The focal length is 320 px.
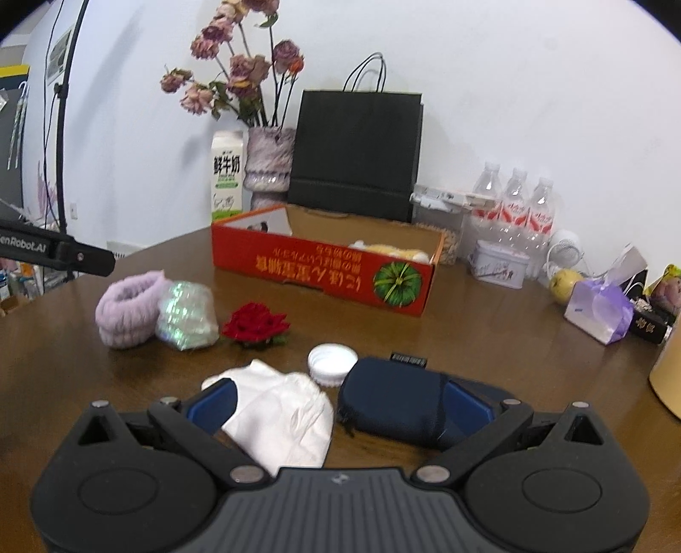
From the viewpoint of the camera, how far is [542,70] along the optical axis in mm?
441

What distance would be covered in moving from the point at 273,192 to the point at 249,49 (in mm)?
464

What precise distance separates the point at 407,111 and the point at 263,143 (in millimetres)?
306

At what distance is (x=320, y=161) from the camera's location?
0.59 m

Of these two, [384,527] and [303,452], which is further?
[303,452]

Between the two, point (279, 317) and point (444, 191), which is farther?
point (444, 191)

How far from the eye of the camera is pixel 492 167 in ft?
1.82

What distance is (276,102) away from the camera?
544 mm

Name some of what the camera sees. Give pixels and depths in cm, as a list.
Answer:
- white cloth (283, 419): 20.6 cm
- red fabric rose (256, 326): 27.9 cm
- white bottle cap (333, 364): 26.0 cm
- navy pouch (396, 404): 20.7 cm

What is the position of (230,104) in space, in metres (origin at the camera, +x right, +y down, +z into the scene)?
(-0.264, -0.479, 0.602)

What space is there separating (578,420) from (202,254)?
1.878 ft

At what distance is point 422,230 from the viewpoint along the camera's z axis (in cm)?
55.9

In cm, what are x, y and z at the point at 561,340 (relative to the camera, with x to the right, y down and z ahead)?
(31.0, 4.8, 36.9)

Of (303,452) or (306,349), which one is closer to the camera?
(303,452)

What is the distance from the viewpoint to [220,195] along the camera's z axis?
63.9 cm

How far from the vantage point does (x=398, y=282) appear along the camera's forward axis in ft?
1.24

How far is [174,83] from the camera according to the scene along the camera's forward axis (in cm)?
53.2

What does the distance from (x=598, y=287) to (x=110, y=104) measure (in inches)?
64.03
